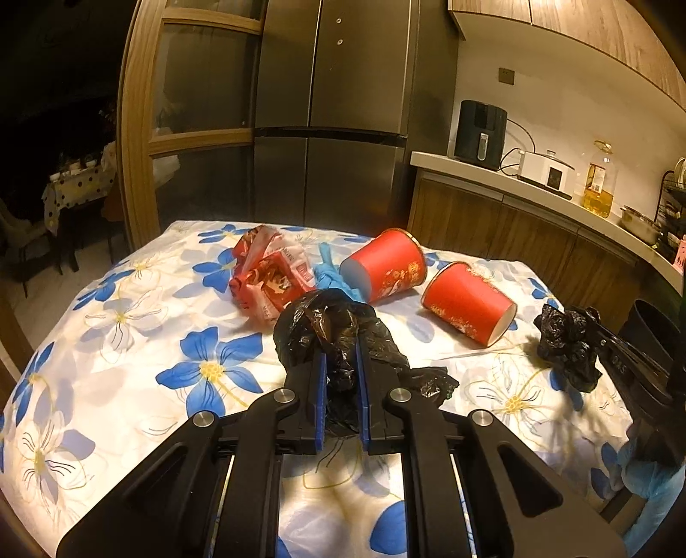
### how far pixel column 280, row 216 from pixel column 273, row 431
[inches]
44.6in

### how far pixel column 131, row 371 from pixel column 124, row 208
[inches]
37.1in

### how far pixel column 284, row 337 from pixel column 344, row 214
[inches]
33.5in

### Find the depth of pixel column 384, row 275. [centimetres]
26.6cm

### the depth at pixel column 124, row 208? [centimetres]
73.3cm

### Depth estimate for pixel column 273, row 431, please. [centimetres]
6.2cm

